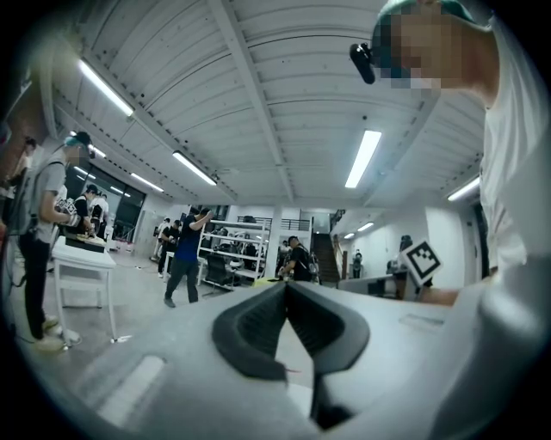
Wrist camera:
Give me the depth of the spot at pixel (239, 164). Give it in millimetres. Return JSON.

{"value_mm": 2721}

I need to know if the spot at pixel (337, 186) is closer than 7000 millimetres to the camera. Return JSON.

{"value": true}

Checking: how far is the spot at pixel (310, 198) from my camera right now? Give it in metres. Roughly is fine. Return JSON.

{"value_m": 3.74}

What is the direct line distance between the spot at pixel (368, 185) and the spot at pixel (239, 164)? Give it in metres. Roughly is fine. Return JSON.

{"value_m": 3.04}

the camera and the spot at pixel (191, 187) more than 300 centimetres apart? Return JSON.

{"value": true}

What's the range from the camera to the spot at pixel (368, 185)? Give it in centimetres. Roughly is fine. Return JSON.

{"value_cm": 272}

